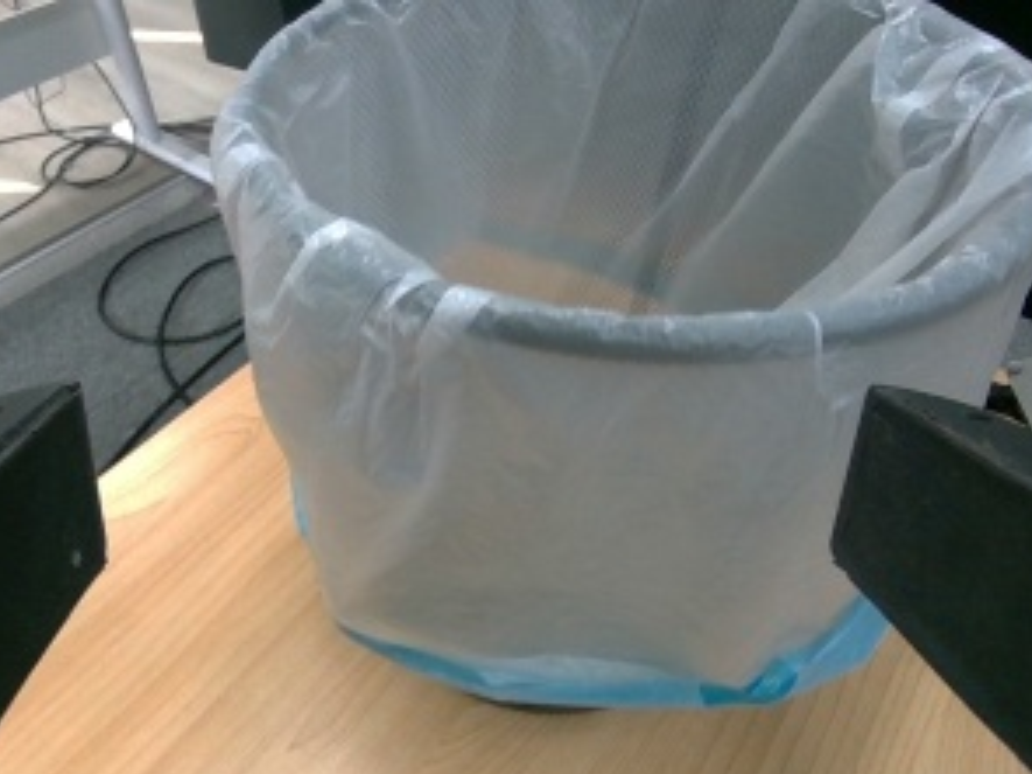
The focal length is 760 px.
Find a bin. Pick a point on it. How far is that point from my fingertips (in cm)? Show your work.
Where the fingertips would meet: at (487, 434), depth ≈ 11.2 cm
Bin: at (729, 330), depth ≈ 15.2 cm
Ahead = object depth - fingertip depth = 15.2 - 11.2 = 4.0 cm
Right of the fingertips ≈ 5.2 cm
Down from the fingertips ≈ -2.0 cm
Total distance = sqrt(ahead^2 + right^2 + down^2) = sqrt(4.0^2 + 5.2^2 + (-2.0)^2) = 6.9 cm
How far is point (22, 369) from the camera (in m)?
1.45
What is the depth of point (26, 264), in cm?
166.0
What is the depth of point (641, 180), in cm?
35.0
